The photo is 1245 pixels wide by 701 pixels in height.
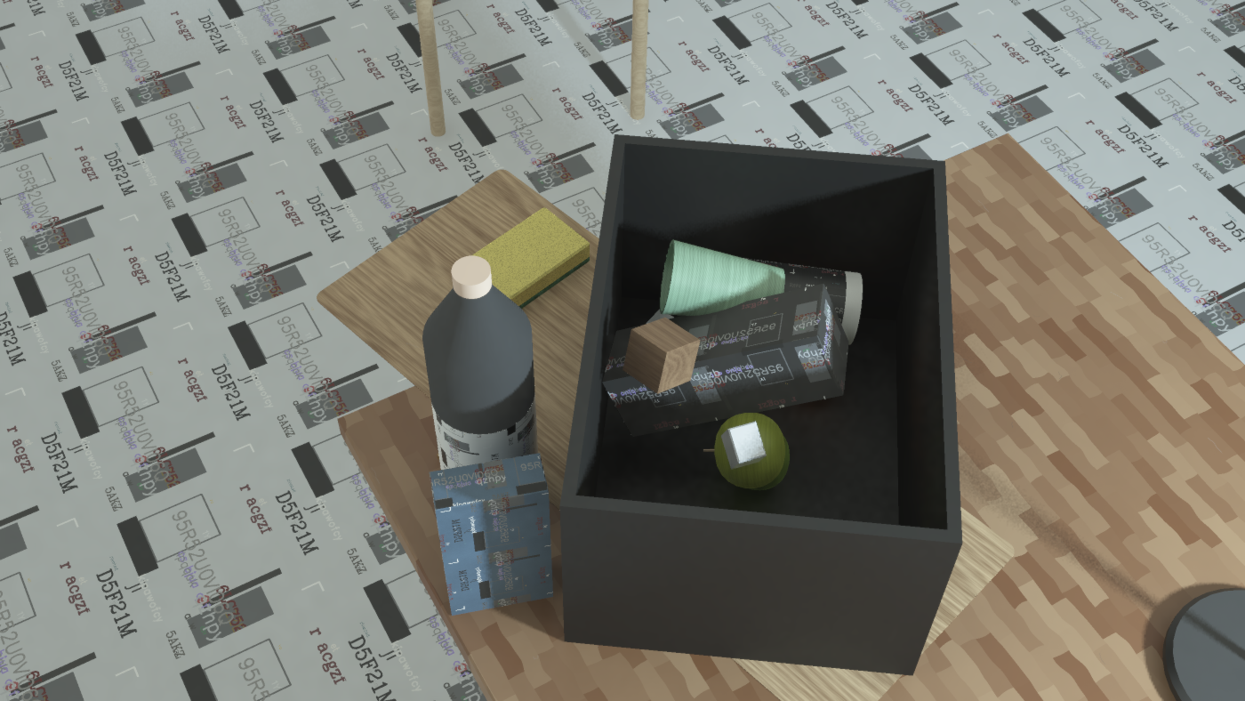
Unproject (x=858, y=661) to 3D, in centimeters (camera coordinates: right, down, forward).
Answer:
(20.0, 26.3, 127.9)

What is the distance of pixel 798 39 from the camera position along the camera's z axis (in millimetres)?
3030

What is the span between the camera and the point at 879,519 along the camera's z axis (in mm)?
1382

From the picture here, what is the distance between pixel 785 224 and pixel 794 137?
4.803 feet

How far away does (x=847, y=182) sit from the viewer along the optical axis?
1380 millimetres

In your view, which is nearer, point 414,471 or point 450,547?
point 450,547

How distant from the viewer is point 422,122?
286.8cm

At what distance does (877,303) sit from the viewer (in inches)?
59.40

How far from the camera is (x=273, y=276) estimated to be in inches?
103.41

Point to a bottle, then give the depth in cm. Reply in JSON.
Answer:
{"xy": [480, 371], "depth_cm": 118.6}

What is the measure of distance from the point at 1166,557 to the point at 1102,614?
91mm

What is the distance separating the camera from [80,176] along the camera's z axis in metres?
2.767

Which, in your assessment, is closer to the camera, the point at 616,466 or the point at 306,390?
the point at 616,466

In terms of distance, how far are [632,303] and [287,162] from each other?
4.734 ft

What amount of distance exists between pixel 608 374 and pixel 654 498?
0.447 ft

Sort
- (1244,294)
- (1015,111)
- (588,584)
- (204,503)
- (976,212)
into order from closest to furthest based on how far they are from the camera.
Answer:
1. (588,584)
2. (976,212)
3. (204,503)
4. (1244,294)
5. (1015,111)

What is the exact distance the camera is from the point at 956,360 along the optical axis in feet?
4.925

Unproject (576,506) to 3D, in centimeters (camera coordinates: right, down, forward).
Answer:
(-3.4, 11.7, 113.1)

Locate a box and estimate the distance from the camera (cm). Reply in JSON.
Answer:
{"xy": [741, 363], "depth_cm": 128.5}
